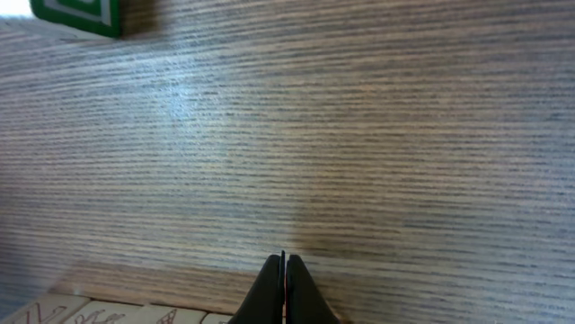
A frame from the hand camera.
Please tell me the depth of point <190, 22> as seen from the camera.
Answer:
0.098 meters
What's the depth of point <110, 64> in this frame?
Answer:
0.108 meters
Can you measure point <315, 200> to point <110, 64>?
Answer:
0.091 meters
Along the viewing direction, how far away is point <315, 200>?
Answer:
0.100 meters
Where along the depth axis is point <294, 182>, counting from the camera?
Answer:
0.100 meters
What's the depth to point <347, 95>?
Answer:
0.091 meters
